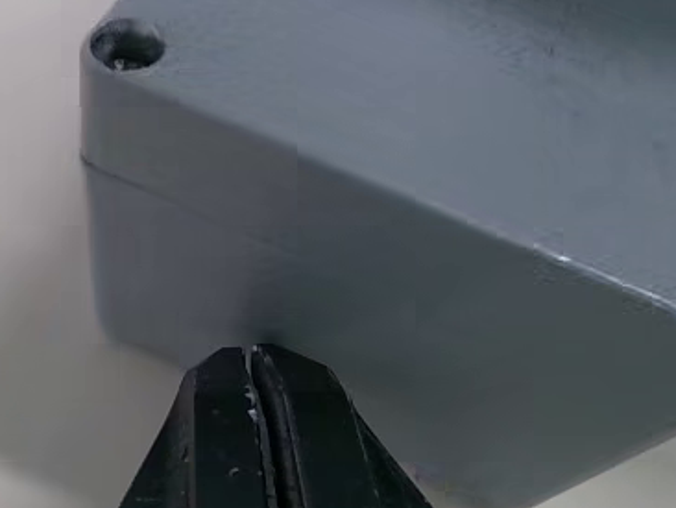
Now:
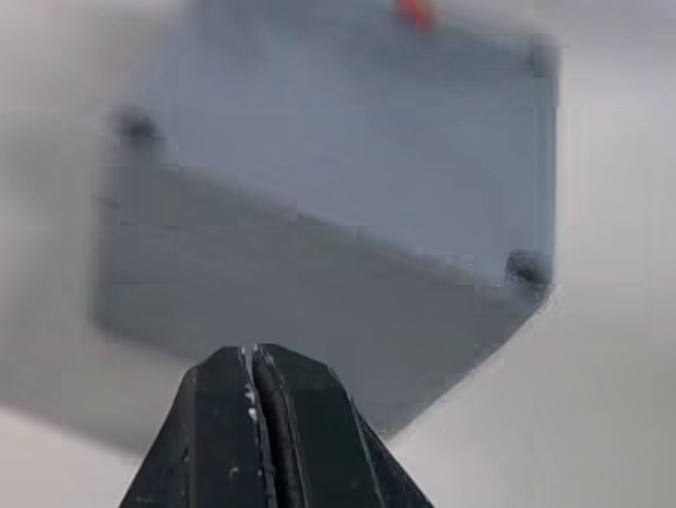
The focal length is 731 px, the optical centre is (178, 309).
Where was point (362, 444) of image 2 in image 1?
on the gripper
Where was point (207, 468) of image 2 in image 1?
on the gripper
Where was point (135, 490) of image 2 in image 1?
on the gripper
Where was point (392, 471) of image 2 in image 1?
on the gripper
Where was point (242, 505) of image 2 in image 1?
on the gripper
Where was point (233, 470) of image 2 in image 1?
on the gripper
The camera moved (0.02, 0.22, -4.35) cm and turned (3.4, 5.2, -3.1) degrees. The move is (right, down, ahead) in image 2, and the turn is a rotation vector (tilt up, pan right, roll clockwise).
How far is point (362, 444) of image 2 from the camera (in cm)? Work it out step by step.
Match in image 1: it moves with the camera, so can't triangulate
Depth ≈ 6.8 cm
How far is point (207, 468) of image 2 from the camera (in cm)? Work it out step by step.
Match in image 1: it moves with the camera, so can't triangulate
Depth ≈ 6.7 cm
